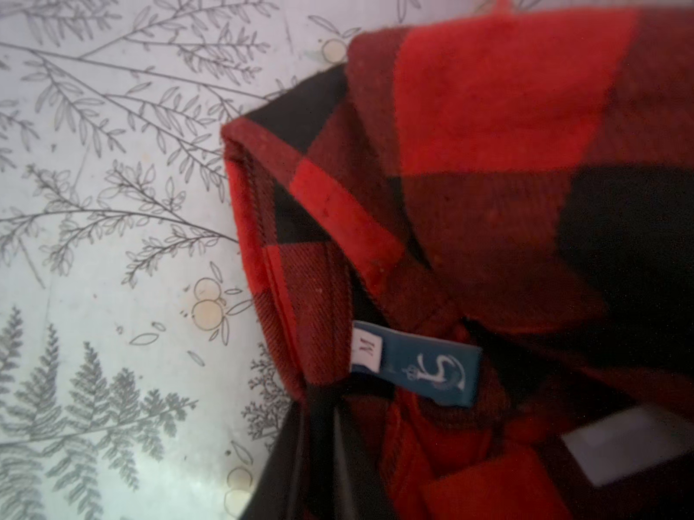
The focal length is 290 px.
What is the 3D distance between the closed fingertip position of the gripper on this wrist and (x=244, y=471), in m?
0.030

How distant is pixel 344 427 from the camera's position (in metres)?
0.080

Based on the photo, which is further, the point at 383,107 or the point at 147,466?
the point at 147,466

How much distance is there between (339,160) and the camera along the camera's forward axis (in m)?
0.075

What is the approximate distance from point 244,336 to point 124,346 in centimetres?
4.0

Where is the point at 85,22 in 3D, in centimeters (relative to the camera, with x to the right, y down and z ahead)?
(-8.7, -7.4, 8.7)

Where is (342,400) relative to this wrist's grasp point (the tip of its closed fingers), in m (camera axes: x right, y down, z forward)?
(0.008, -0.008, -0.005)

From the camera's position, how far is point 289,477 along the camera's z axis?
6.4 centimetres

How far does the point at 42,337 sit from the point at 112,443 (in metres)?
0.040

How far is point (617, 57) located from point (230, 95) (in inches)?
3.78

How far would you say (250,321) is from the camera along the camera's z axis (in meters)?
0.095

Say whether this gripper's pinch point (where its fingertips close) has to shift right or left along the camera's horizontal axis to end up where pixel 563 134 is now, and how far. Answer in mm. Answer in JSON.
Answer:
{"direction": "right", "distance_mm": 50}

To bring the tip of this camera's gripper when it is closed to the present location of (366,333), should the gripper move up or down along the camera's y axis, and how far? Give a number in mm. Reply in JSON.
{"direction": "up", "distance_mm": 28}

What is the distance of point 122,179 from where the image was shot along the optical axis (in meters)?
0.090

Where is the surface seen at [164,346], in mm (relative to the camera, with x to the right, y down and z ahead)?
(-61, 27, 92)

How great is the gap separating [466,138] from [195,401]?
0.106 metres

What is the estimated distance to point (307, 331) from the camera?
0.087 metres

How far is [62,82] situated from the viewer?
0.284 feet

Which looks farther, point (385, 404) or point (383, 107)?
point (385, 404)

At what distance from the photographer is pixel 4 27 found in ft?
0.276

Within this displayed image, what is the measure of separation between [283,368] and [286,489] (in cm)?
3.4

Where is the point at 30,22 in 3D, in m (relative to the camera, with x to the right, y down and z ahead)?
(-0.105, -0.074, 0.085)

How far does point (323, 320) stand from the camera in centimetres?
8.6

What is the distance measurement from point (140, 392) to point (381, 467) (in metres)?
0.080
